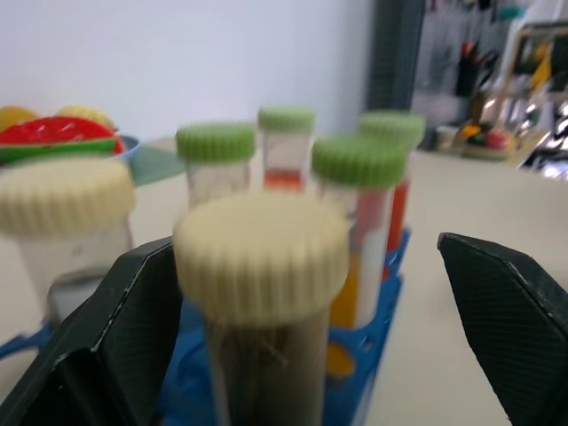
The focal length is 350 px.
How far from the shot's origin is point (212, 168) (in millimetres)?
149

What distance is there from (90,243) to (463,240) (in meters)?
0.10

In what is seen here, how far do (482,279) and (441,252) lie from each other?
0.067 feet

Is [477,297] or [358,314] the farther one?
[358,314]

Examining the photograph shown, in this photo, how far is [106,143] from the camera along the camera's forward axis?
45.6cm

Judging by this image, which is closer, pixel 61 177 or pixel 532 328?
pixel 532 328

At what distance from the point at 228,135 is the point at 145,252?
0.08m

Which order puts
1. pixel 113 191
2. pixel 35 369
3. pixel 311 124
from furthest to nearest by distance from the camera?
1. pixel 311 124
2. pixel 113 191
3. pixel 35 369

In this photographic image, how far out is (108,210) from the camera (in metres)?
0.09

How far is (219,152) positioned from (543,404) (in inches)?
4.94

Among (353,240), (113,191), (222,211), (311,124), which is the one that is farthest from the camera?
(311,124)

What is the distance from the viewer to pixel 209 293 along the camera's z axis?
0.200 feet

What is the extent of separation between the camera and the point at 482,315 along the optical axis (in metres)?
0.08

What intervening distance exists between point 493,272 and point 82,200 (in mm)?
99

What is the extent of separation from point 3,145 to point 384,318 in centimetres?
49.2

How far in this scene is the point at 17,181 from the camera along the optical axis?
0.09 meters

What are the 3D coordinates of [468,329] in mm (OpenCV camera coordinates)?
(45, 28, 85)

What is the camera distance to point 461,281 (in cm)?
8.9

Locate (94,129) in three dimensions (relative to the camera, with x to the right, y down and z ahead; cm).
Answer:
(-26.4, -11.8, 48.1)

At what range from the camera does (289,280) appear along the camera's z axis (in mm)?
60

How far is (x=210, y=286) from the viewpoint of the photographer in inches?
2.37

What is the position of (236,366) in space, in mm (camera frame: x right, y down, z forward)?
(-10, 32, 73)

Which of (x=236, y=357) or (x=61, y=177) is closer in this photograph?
(x=236, y=357)
